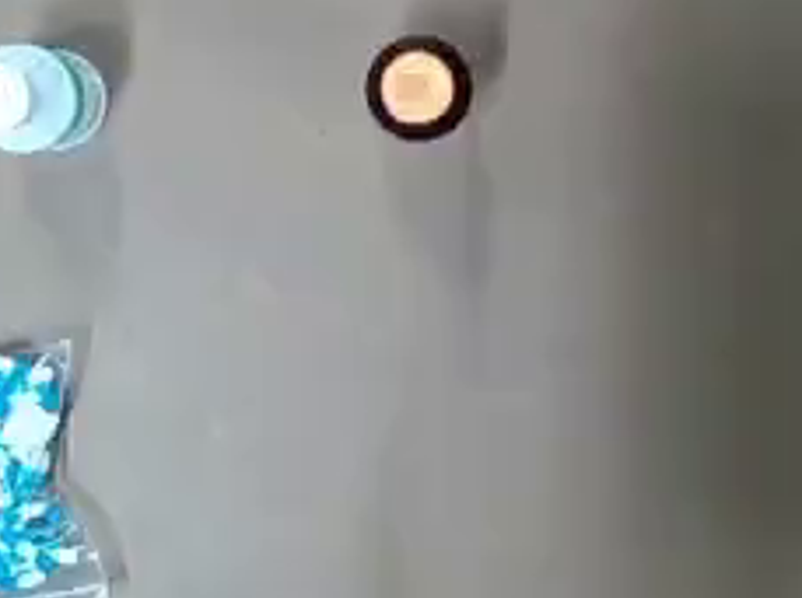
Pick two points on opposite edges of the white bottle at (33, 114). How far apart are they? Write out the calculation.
True size ≈ 4.4 cm
Edges: (33, 47), (33, 152)
Size in pixels = 152 - 47 = 105 px
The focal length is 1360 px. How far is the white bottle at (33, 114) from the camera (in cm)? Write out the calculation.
Depth = focal length · true size / size in pixels = 1360 · 4.4 / 105 = 57.0 cm
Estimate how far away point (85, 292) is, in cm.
64.8
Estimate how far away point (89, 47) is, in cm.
63.9
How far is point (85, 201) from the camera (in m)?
0.645
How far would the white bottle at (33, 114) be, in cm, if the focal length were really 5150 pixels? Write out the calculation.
Depth = focal length · true size / size in pixels = 5150 · 4.4 / 105 = 215.8 cm
